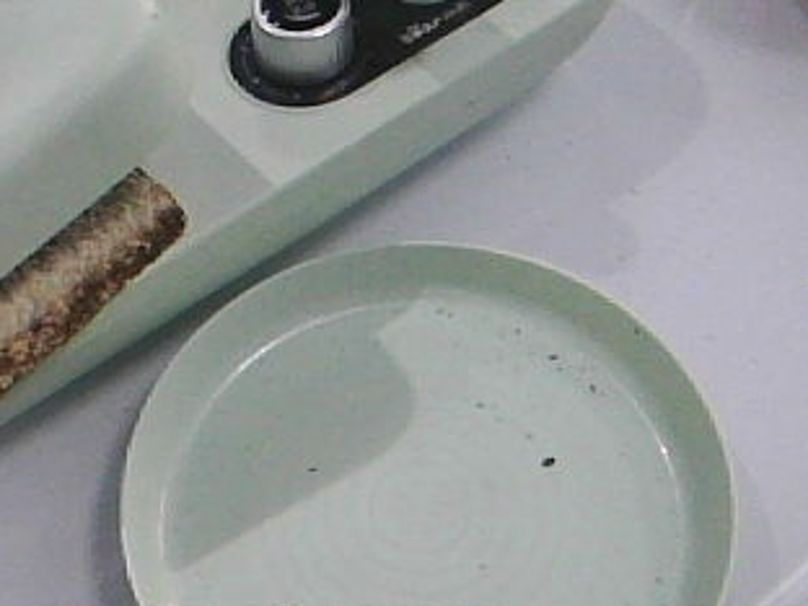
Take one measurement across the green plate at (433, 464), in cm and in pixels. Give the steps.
Physical size ≈ 18.5 cm
Edge pixels: (155, 381), (729, 575)
Size in pixels = sqrt((729 - 155)^2 + (575 - 381)^2) = 606 px
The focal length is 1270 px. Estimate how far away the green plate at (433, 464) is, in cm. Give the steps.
Depth = focal length * physical size / size in pixels = 1270 * 18.5 / 606 = 38.8 cm
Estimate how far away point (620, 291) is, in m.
0.442
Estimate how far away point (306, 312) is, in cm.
43.3
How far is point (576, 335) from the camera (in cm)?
42.3
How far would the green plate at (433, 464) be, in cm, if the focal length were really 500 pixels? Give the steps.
Depth = focal length * physical size / size in pixels = 500 * 18.5 / 606 = 15.3 cm
